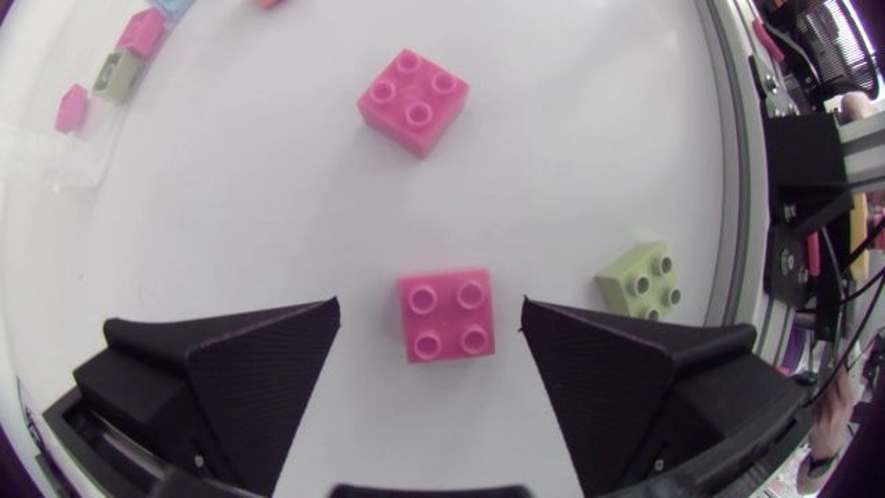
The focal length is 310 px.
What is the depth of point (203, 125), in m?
0.12
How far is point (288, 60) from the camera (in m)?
0.13
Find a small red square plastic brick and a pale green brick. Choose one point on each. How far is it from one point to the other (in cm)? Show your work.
Small red square plastic brick: at (447, 296), depth ~ 10.4 cm
Pale green brick: at (640, 271), depth ~ 10.6 cm
Offset across the image ~ 8.0 cm
Depth offset = 10.6 - 10.4 = 0.2 cm
Total distance = sqrt(offset across the image**2 + depth offset**2) = sqrt(8.0**2 + 0.2**2) = 8.0 cm
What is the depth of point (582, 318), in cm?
6.7
